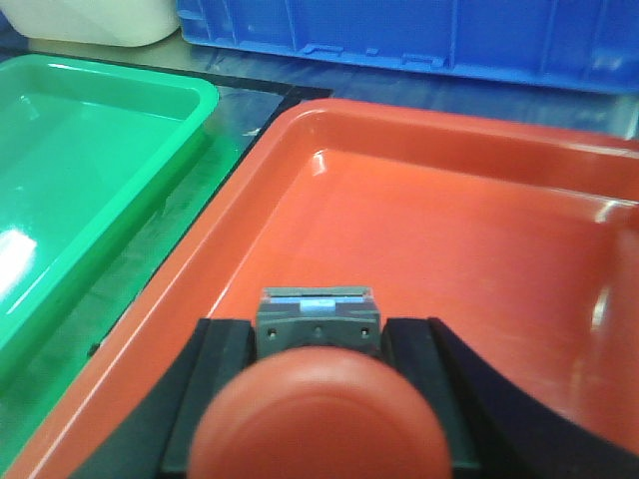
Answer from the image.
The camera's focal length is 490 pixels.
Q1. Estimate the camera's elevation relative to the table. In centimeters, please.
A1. It's 23.3 centimetres up.

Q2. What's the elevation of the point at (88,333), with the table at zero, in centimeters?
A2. Its height is 0.0 centimetres.

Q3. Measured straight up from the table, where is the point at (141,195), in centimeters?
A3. It's 2.4 centimetres up.

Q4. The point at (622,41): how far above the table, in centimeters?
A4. Its height is 4.2 centimetres.

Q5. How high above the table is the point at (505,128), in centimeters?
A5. It's 3.1 centimetres up.

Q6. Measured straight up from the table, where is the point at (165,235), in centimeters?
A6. It's 0.0 centimetres up.

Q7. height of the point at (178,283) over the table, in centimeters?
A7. Its height is 2.7 centimetres.

